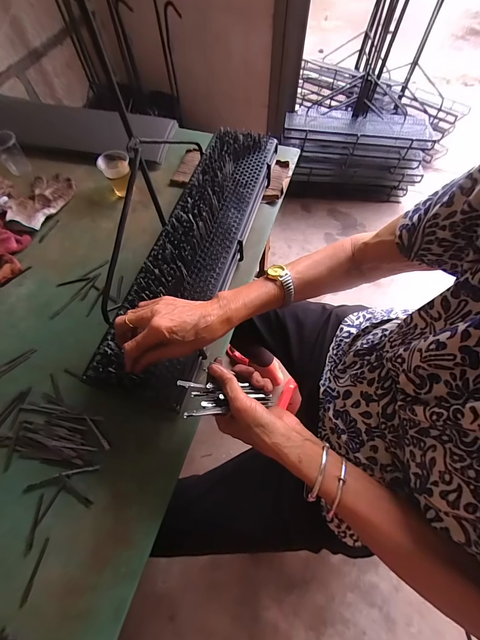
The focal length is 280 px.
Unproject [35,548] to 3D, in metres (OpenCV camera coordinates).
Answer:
(-0.264, 0.294, 0.364)

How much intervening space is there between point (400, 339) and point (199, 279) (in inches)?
12.11

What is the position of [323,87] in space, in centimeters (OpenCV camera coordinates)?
(51.9, -144.3, 175.5)

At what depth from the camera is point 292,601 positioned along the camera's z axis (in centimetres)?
79.4

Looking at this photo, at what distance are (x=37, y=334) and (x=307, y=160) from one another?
1.328 metres

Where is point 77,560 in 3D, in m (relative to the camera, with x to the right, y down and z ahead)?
(-0.206, 0.304, 0.358)

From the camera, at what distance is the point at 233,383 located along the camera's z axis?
332mm

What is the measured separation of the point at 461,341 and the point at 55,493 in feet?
1.695

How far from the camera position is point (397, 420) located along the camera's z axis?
12.80 inches

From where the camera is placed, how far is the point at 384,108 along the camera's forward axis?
1.437 meters

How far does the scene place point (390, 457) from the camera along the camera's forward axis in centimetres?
33.3

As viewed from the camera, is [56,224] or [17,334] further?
[56,224]

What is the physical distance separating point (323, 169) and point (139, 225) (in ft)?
3.625

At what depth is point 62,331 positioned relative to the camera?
50.5cm

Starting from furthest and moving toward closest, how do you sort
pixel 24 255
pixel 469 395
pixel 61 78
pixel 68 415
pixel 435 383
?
pixel 61 78, pixel 24 255, pixel 68 415, pixel 435 383, pixel 469 395

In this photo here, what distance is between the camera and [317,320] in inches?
22.43

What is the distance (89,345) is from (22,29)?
4.317 ft

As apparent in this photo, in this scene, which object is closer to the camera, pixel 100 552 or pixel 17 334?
pixel 100 552

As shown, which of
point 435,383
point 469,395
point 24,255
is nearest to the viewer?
point 469,395

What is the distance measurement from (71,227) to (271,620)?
3.726 ft

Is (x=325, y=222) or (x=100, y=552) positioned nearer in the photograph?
(x=100, y=552)

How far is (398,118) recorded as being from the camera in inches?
54.54

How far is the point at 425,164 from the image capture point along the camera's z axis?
5.189 feet
